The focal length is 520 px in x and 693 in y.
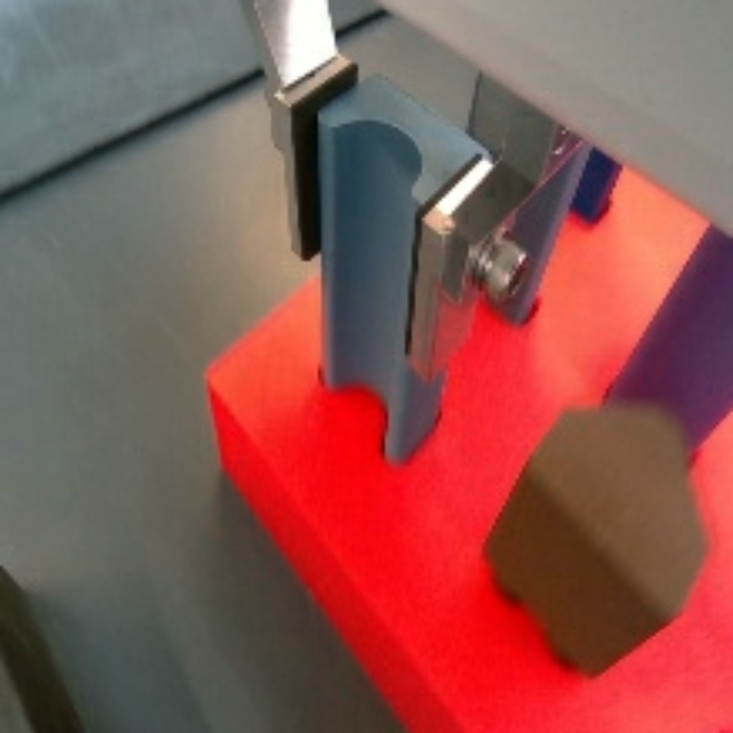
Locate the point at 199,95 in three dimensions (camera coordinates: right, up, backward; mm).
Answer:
(-108, 132, -337)

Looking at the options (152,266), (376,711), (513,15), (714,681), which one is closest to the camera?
(513,15)

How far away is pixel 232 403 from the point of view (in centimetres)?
18.3

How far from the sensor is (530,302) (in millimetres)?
209

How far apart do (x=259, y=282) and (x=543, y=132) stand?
0.652 feet

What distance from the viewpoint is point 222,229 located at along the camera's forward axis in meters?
0.292

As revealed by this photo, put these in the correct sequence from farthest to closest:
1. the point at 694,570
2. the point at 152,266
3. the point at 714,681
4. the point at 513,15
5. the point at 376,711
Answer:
the point at 152,266 > the point at 376,711 > the point at 714,681 > the point at 694,570 > the point at 513,15

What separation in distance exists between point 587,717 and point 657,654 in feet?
0.096

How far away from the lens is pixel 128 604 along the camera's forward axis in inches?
7.64

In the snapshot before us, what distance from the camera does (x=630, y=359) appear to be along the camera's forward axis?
18.8cm

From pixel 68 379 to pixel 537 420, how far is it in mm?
205

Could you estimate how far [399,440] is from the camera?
171mm

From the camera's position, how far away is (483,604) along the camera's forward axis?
159 mm

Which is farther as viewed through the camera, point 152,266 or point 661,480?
point 152,266

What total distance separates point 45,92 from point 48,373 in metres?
0.133

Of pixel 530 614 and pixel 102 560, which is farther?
pixel 102 560

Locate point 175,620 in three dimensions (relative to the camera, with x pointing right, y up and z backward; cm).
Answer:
(-7.2, -7.2, -19.3)

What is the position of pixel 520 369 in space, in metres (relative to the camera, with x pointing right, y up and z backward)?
(0.059, -0.001, -0.204)

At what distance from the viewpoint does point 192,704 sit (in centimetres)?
18.1

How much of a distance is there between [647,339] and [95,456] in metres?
0.219

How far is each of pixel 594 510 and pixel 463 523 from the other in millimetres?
56

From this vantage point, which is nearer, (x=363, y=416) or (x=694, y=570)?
(x=694, y=570)

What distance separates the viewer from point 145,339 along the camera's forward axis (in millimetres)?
251
